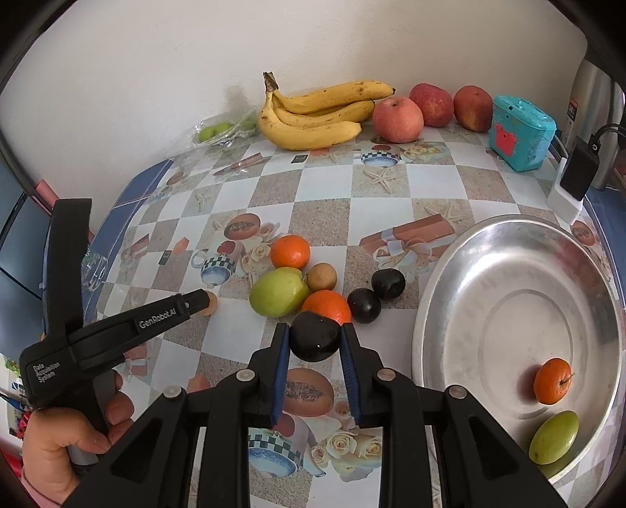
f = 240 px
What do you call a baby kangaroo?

A joey

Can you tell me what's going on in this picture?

A hand-held gripper is closing on a dark round fruit on a checkered tablecloth, with other fruit, a metal bowl and a small teal container around it.

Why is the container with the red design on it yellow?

It isn't yellow; the container with the red design is teal.

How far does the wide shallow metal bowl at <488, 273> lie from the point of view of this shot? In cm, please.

16.7 cm

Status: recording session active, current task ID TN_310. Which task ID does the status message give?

The task ID is TN_310.

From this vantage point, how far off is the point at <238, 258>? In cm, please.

25.7 cm

